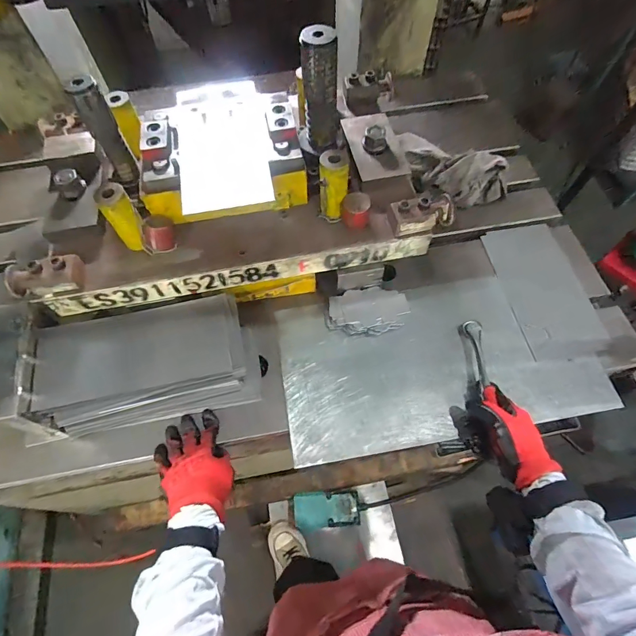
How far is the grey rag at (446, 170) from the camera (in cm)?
76.7
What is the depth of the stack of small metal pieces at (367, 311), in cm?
64.0
